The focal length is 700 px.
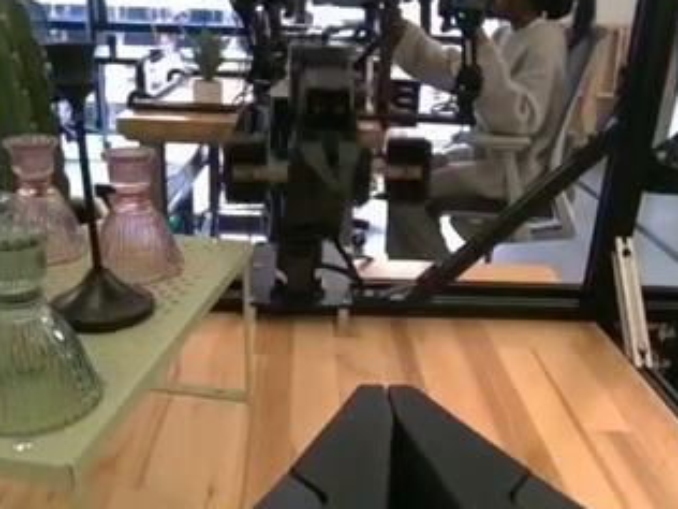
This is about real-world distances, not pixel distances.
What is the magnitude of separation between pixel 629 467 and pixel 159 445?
0.397 metres

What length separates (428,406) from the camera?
0.096 meters

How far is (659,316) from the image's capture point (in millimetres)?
839

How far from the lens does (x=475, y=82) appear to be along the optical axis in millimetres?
2147

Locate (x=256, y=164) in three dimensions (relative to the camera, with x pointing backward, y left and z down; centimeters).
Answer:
(-68.0, 8.1, -8.6)

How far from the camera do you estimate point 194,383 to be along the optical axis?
67.2 cm

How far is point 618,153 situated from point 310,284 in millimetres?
375

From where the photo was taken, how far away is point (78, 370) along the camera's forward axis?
35.4cm

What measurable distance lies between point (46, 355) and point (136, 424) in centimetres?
28.7

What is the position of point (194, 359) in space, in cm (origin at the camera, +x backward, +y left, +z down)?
(-71.9, 15.2, 11.0)

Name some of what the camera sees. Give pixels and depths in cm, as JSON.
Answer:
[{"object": "person", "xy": [520, 56], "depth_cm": 217.4}]

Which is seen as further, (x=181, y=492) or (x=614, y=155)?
(x=614, y=155)

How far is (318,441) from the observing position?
0.274 ft

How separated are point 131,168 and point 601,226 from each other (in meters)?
0.549

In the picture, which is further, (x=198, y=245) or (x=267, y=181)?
(x=267, y=181)

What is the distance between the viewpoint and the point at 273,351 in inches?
29.16

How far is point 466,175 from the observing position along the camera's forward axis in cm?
226.4

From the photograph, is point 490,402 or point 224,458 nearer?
point 224,458
